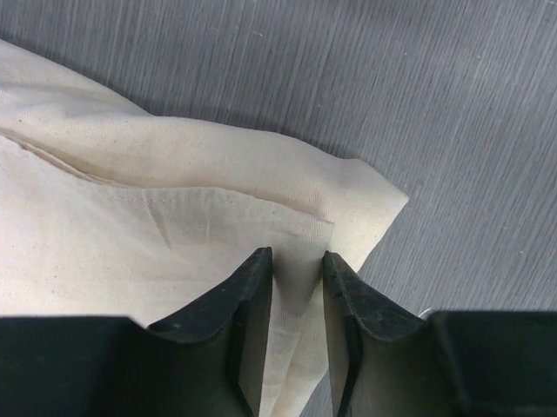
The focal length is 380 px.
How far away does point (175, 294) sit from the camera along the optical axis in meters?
0.175

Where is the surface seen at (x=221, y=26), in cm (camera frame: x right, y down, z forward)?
(-3.1, -10.1, 21.1)

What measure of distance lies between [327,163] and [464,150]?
104 millimetres

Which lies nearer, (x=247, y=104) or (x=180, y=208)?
(x=180, y=208)

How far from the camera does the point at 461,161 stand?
214 millimetres

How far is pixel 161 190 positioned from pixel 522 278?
218 millimetres

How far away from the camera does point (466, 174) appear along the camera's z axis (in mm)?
215

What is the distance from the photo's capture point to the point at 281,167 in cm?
15.0

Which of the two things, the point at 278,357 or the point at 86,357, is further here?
the point at 278,357

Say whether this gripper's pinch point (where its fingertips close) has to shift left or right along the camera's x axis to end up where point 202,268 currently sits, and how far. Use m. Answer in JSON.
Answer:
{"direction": "left", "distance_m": 0.040}

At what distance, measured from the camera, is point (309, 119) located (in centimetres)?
21.7

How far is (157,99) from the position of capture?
222 mm

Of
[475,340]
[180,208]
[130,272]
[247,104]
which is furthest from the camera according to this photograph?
[247,104]

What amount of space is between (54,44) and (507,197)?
0.278m

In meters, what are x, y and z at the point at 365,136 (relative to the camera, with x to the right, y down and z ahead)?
(0.051, -0.042, 0.216)

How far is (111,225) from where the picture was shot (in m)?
0.161

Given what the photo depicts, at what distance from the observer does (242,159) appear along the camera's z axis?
0.495ft

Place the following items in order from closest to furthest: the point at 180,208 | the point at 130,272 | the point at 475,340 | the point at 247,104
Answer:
1. the point at 475,340
2. the point at 180,208
3. the point at 130,272
4. the point at 247,104

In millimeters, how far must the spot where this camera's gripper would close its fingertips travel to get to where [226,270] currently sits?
33

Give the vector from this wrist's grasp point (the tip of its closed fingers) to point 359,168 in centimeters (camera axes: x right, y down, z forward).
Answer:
(3.0, -3.7, 1.9)

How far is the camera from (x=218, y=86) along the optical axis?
8.57 inches

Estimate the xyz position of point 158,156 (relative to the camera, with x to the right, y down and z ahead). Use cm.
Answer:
(-4.7, -2.0, 15.2)

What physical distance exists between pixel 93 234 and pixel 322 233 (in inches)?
3.89

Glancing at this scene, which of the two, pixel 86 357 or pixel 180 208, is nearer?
pixel 86 357

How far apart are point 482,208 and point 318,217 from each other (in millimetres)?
128

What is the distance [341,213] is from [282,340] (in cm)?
5.7

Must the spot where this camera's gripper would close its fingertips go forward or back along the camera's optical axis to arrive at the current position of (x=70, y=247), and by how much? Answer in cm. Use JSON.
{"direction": "forward", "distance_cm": 2.3}
